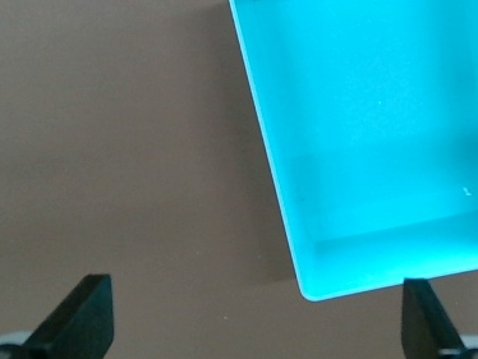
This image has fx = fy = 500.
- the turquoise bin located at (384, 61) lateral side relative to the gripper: right
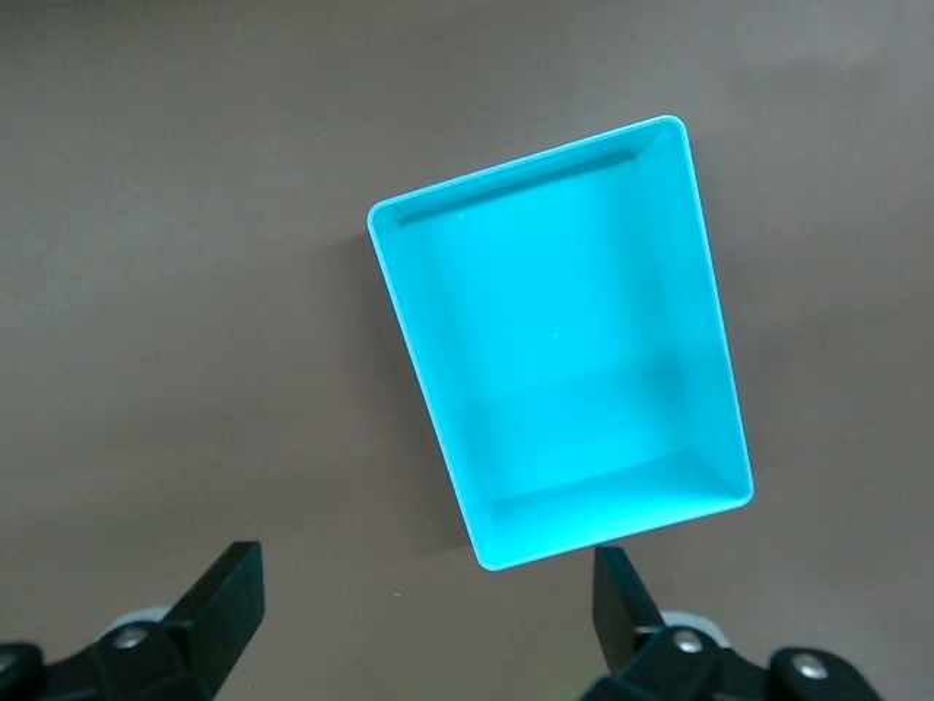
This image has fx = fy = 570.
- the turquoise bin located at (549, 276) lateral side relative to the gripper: right
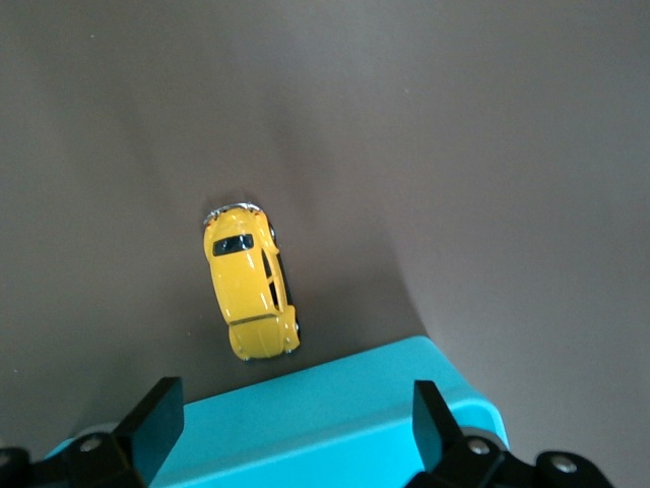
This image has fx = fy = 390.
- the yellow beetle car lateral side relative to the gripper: left
